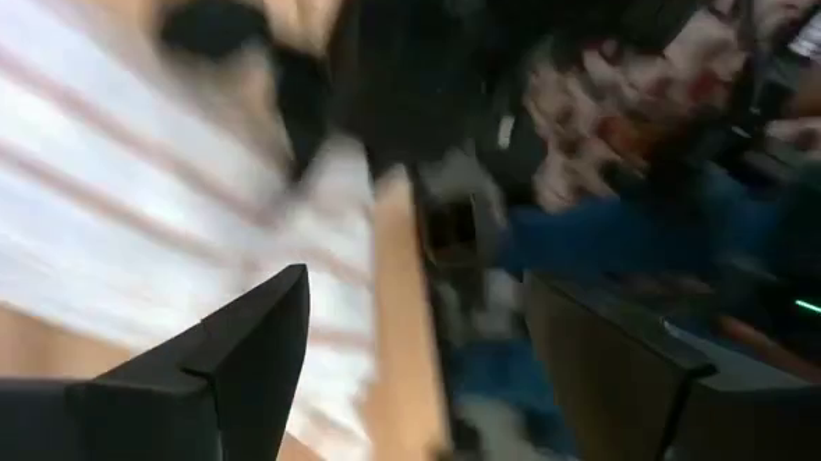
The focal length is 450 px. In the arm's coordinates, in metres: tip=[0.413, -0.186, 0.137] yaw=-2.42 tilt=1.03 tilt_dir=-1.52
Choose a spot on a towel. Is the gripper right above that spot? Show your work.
Towel: at (67, 198)
Where the gripper would land: (176, 341)
Error right in the image ≈ -0.055 m
Error up in the image ≈ 0.051 m
Image right, in the arm's axes = (cos(yaw), sin(yaw)) = (cos(-2.42), sin(-2.42)) = (-0.751, -0.661)
Image up, in the arm's axes = (-sin(yaw), cos(yaw)) = (0.661, -0.751)
Move = error right × image right + error up × image up = -0.055 × (-0.751, -0.661) + 0.051 × (0.661, -0.751) = (0.075, -0.002) m
Target = tip + move = (0.413, -0.186) + (0.075, -0.002) = (0.488, -0.188) m
Length of the move = √(0.075² + (-0.002)²) = 0.075 m
Lined up (within 0.02 m)? 0.075 ≥ 0.02, so no
